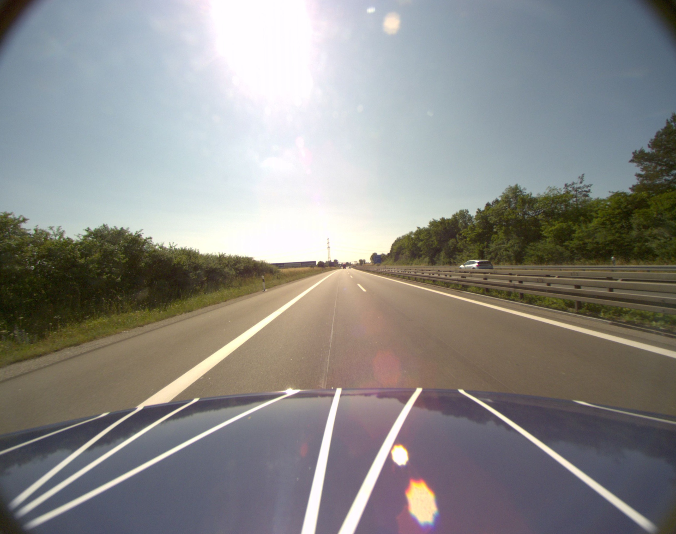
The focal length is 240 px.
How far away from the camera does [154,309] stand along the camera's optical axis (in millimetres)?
10538

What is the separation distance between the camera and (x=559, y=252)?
2651cm

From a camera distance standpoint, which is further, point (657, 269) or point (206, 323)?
point (657, 269)

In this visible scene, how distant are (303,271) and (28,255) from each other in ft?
146

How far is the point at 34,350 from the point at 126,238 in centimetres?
644

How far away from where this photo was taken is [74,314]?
26.7 feet

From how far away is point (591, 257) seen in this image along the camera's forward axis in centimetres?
2318

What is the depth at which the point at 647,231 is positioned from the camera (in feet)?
64.1

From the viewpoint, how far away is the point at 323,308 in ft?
31.5

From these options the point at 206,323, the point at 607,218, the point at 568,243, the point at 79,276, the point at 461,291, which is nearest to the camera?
the point at 206,323

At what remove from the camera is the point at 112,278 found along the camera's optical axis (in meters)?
9.16

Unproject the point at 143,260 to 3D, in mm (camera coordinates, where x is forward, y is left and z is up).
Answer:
(11394, 9425, 431)

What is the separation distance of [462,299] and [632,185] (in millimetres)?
29128

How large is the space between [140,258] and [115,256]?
1.98 m

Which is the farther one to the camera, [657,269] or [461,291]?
[657,269]

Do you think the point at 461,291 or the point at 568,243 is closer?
the point at 461,291

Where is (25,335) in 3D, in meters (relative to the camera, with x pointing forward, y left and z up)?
(6.44, 8.52, -1.79)

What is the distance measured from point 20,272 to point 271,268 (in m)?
25.8

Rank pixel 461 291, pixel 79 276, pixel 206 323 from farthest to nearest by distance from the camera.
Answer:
pixel 461 291, pixel 79 276, pixel 206 323

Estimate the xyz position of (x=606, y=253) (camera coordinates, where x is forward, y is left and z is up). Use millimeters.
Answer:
(22358, -25172, 1509)

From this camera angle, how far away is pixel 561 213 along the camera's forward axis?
27.7 metres

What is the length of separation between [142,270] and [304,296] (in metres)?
7.68

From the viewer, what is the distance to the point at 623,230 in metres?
21.3
